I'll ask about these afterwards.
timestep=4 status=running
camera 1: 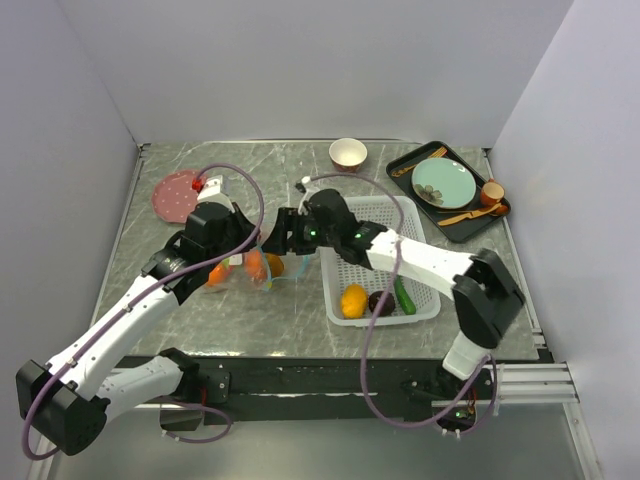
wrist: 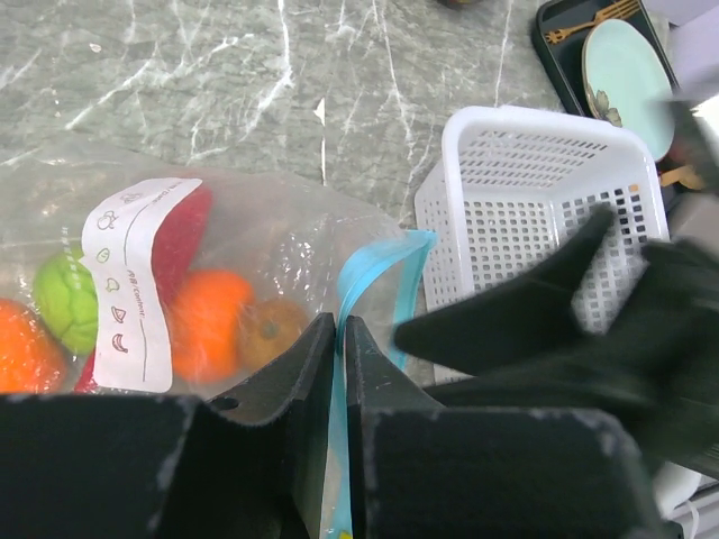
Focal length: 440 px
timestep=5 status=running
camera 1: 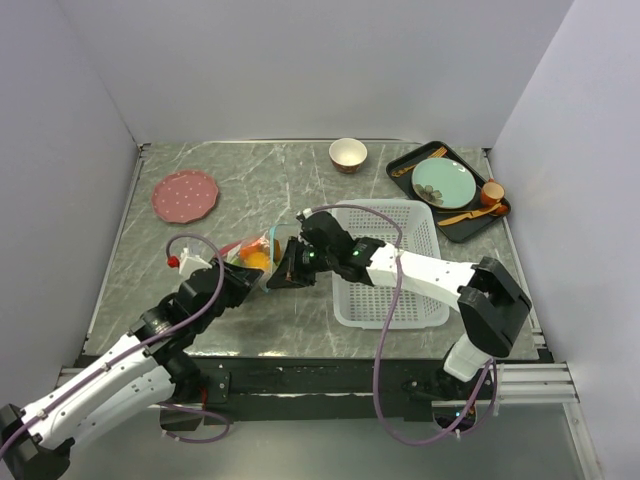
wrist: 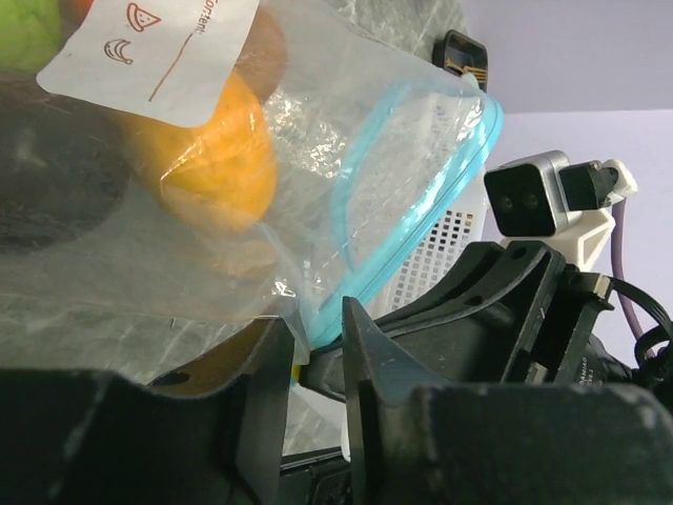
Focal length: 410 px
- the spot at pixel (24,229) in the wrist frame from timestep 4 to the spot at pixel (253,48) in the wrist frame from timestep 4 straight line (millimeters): 227
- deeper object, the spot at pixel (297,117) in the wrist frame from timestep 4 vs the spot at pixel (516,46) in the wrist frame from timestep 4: spot at pixel (516,46) in the wrist frame from timestep 4
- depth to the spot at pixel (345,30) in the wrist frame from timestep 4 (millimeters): 418
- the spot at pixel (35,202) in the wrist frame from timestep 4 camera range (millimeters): 290
